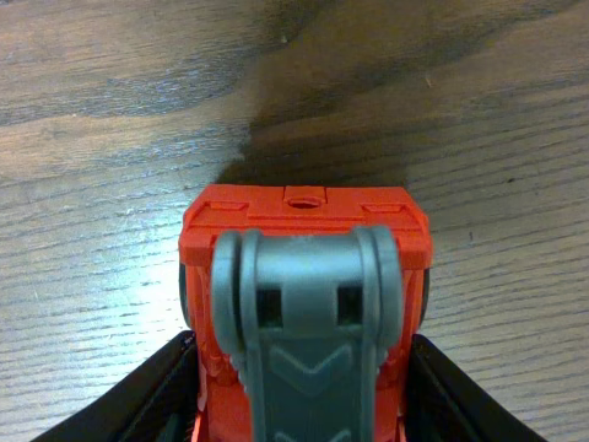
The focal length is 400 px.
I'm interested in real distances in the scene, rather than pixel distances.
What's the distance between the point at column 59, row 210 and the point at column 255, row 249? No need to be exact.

3 inches or so.

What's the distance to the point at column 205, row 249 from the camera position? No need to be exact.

Its depth is about 3 inches.

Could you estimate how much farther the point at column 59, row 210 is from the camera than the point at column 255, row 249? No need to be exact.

Around 2 inches, I think.

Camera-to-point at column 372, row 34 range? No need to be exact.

Approximately 4 inches.

